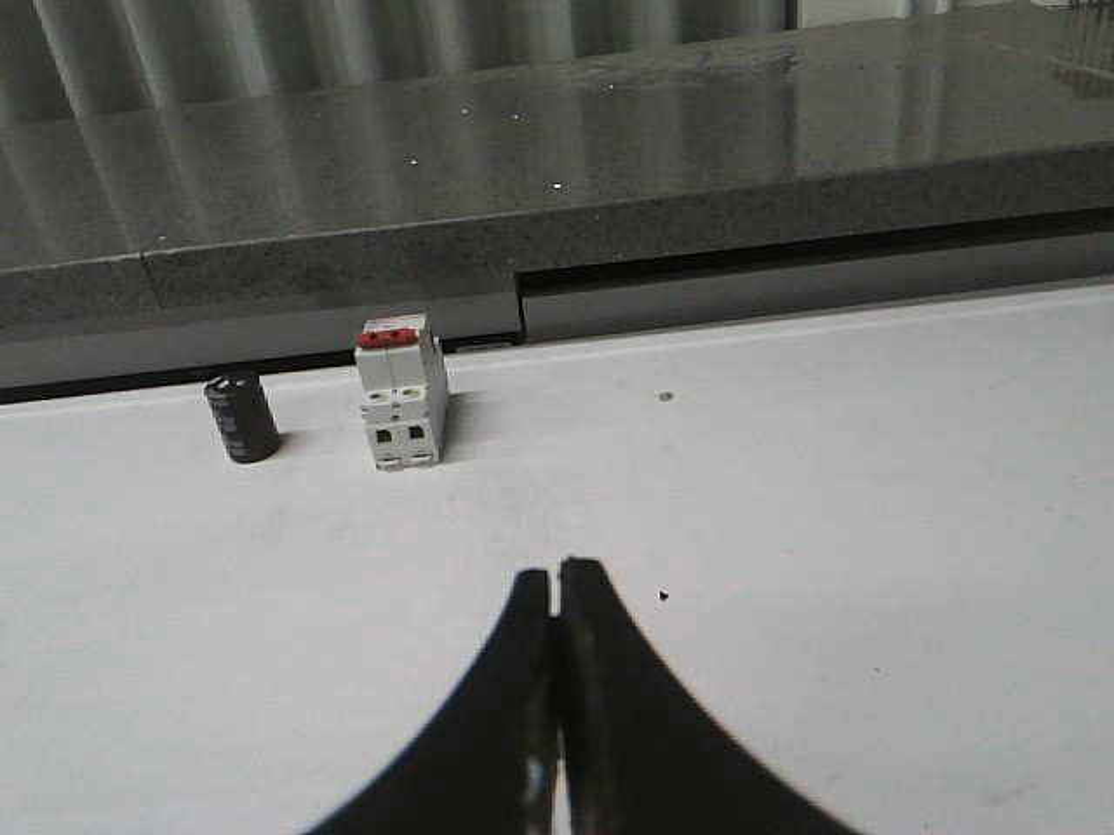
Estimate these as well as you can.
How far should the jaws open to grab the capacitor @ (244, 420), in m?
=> Maybe 0.028 m.
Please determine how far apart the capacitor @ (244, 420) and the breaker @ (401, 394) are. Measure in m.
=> Best guess: 0.095 m.
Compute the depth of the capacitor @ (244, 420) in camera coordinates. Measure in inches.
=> Depth: 18.8 in.
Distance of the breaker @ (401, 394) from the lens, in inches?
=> Its depth is about 17.9 in.
